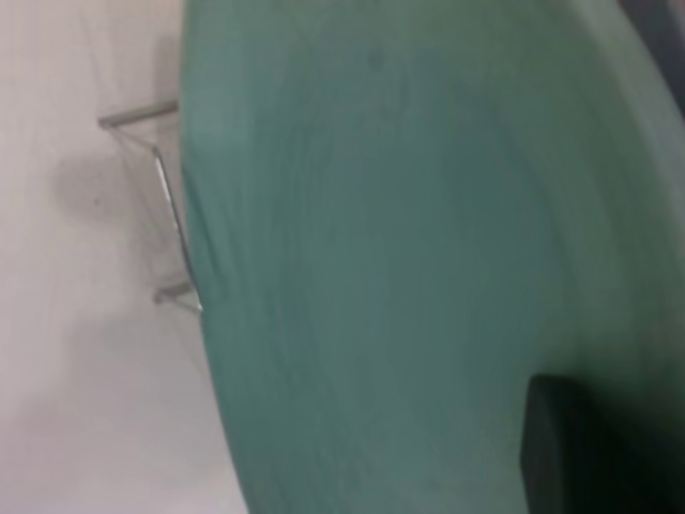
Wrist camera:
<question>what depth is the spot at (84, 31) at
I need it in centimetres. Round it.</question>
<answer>About 29 cm.</answer>
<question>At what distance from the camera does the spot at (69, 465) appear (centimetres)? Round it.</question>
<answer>About 31 cm.</answer>
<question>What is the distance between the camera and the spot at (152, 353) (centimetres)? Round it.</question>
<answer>About 32 cm.</answer>
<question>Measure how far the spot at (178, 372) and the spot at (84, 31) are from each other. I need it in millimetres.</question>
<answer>About 166 mm.</answer>
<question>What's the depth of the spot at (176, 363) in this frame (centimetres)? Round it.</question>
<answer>About 33 cm.</answer>
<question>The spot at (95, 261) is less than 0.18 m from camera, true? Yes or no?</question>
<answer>No.</answer>
